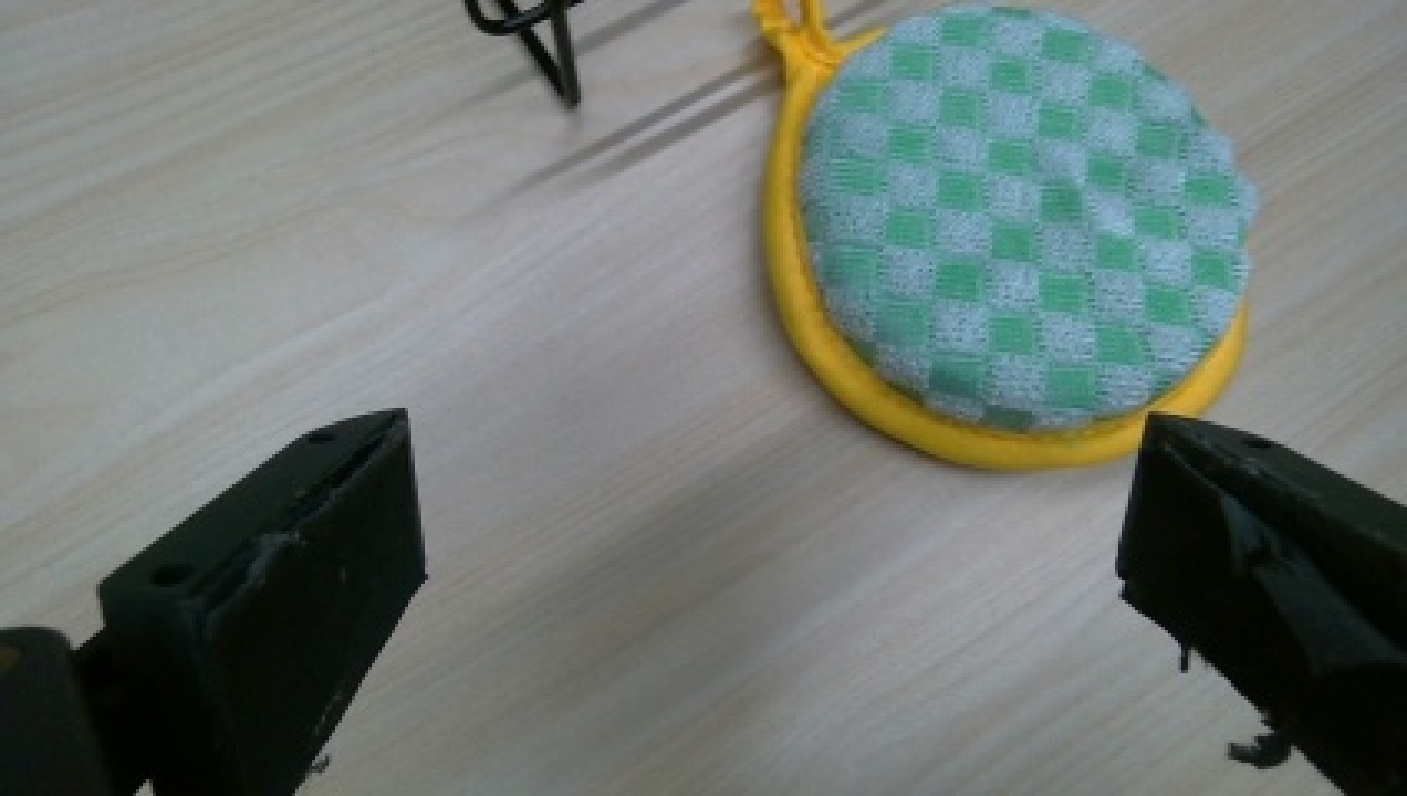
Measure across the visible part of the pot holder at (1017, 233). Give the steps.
Actual size: about 11.1 cm
Edges: (764, 235), (1246, 235)
Size in the image = 1246 - 764 = 482 px
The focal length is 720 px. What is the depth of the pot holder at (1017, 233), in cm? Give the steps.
Depth = focal length * actual size / size in the image = 720 * 11.1 / 482 = 16.6 cm
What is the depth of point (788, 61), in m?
0.188
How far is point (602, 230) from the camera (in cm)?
18.5
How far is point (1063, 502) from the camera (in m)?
0.175
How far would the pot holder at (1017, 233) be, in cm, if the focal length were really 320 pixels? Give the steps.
Depth = focal length * actual size / size in the image = 320 * 11.1 / 482 = 7.4 cm
